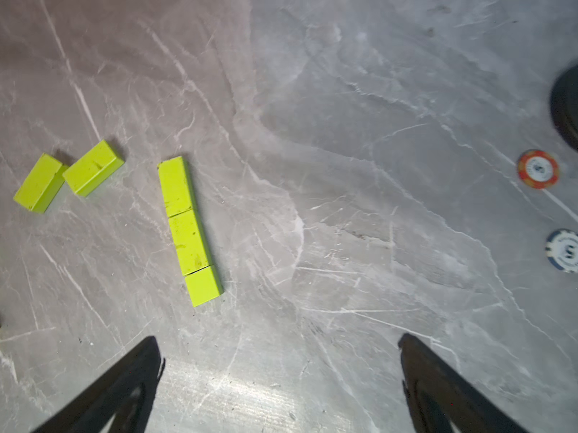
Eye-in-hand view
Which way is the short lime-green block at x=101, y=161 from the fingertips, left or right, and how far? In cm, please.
Probably 21.1 cm to the left.
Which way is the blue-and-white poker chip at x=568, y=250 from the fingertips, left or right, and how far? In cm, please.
Probably 29.3 cm to the right.
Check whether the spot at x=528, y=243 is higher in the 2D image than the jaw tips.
Yes.
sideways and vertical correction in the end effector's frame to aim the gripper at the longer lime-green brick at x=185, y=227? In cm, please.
You'd move 10.5 cm to the left and 4.4 cm down.
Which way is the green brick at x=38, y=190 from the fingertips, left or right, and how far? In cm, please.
Probably 28.3 cm to the left.
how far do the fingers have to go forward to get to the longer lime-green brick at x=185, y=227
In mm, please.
The longer lime-green brick at x=185, y=227 is 165 mm ahead.
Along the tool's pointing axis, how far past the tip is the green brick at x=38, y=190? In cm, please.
I'd say 19.8 cm.
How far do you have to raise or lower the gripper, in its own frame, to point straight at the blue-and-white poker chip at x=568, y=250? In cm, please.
The gripper should go 5.6 cm down.
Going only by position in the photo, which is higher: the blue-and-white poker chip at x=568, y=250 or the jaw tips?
In the photo, the blue-and-white poker chip at x=568, y=250 appears higher than the jaw tips.
